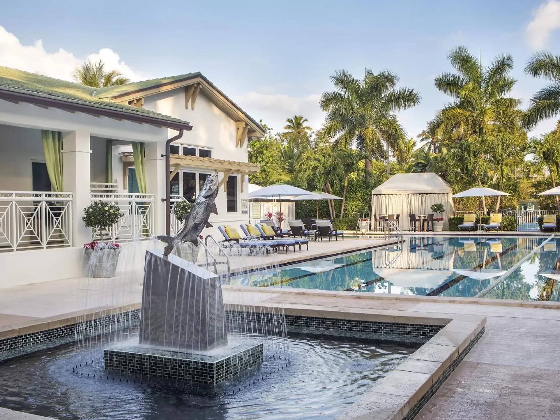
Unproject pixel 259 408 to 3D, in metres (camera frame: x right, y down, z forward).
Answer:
(-0.17, 1.63, 4.52)

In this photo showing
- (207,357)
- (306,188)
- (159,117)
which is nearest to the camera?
(207,357)

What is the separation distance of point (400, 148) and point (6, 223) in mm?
23478

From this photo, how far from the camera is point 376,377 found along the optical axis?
5.31 m

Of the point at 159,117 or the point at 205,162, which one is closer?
the point at 159,117

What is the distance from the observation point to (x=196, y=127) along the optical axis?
63.8ft

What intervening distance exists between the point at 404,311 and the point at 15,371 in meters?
4.75

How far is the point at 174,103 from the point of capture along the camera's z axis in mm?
18630

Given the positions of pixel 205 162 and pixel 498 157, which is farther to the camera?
pixel 498 157

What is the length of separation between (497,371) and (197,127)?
52.6ft

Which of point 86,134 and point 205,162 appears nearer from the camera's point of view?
point 86,134

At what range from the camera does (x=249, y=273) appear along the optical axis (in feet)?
42.8

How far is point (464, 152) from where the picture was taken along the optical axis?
29.1 m

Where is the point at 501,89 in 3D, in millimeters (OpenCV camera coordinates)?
(12317, -6691, 30369)

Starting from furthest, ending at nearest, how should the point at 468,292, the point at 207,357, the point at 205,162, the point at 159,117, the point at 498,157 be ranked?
the point at 498,157, the point at 205,162, the point at 159,117, the point at 468,292, the point at 207,357

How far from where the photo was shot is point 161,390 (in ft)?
16.6

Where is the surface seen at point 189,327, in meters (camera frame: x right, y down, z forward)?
(-0.91, 1.18, 5.55)

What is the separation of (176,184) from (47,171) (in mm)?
5697

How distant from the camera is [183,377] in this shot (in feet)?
17.2

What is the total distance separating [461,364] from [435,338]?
1.42ft

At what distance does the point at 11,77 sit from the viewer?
12.5 metres

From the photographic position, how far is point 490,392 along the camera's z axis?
4.31 m

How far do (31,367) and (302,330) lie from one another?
10.8 feet
